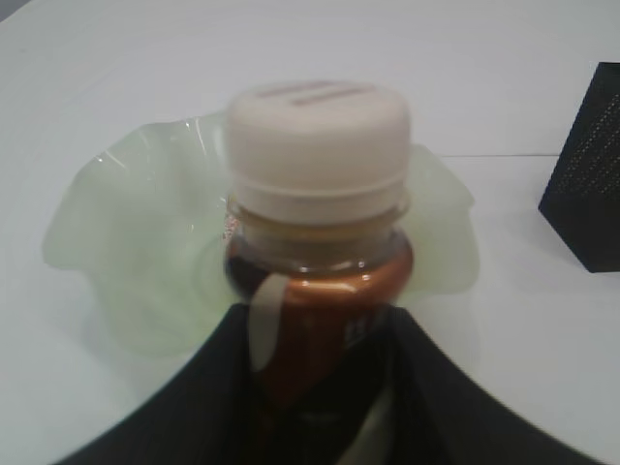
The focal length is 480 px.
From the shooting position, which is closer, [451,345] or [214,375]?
[214,375]

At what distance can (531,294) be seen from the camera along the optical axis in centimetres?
28.2

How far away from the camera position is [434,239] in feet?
0.87

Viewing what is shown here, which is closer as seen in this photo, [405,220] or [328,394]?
[328,394]

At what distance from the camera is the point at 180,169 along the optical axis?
30.9 centimetres

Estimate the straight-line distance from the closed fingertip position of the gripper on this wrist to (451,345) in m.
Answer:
0.15

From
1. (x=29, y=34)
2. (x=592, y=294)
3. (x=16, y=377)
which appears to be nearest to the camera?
(x=16, y=377)

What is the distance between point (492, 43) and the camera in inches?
26.69

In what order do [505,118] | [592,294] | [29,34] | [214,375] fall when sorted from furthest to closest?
[29,34], [505,118], [592,294], [214,375]

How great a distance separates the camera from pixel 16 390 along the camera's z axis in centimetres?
21.4

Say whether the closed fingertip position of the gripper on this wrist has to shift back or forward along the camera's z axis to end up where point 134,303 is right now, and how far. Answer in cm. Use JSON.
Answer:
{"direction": "forward", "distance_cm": 10.5}

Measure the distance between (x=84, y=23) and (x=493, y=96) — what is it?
21.29 inches

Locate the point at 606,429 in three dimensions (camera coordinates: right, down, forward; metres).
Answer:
(0.132, 0.095, 0.214)

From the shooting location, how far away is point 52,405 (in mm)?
210

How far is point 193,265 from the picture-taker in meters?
0.28

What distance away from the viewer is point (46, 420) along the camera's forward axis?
0.668 ft

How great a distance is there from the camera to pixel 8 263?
0.915 feet

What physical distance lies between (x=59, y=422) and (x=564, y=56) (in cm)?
69.5

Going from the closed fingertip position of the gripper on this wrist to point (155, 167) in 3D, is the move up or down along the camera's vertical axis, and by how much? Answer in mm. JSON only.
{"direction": "up", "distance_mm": 62}

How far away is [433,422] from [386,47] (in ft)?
2.06

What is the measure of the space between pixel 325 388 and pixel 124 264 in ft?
0.60

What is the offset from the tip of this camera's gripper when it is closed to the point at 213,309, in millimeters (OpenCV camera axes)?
(-54, 18, 135)

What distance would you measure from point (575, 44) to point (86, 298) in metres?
0.73

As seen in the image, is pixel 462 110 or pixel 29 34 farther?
pixel 29 34

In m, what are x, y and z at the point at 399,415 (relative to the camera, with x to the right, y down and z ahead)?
(0.019, 0.042, 0.102)

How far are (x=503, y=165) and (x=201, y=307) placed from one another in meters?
0.28

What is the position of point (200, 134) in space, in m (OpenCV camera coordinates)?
(-0.075, -0.056, 0.323)
